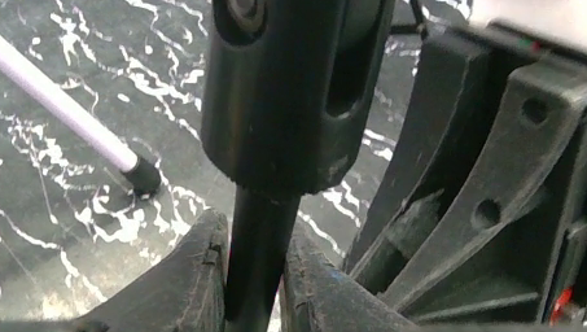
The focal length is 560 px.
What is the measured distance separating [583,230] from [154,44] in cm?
37.5

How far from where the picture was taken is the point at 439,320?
7.35 inches

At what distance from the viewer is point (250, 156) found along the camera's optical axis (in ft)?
0.248

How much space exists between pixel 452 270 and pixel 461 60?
64 mm

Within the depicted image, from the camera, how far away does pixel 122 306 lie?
8.5cm

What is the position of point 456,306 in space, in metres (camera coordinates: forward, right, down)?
(0.187, 0.053, 0.046)

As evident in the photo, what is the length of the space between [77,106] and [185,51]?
170 millimetres

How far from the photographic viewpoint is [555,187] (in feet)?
0.554

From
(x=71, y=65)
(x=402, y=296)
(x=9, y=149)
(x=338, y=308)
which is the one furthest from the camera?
(x=71, y=65)

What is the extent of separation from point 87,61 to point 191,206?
161 millimetres

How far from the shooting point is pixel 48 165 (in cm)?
37.3

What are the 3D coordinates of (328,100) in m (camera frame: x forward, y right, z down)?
(0.072, 0.004, -0.008)

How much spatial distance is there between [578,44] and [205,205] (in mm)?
266

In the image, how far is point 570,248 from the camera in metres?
0.181

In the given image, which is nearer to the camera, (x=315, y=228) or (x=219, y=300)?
(x=219, y=300)

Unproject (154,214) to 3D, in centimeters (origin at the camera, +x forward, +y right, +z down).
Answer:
(36.6, -9.2, 3.2)

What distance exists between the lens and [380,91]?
0.484 metres

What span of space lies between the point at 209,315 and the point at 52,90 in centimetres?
25.4

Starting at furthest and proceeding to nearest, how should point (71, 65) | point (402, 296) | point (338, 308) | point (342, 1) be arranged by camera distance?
point (71, 65), point (402, 296), point (338, 308), point (342, 1)

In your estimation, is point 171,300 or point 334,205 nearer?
point 171,300

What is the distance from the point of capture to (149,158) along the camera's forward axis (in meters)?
0.394

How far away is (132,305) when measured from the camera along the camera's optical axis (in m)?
0.084

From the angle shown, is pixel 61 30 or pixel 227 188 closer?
pixel 227 188
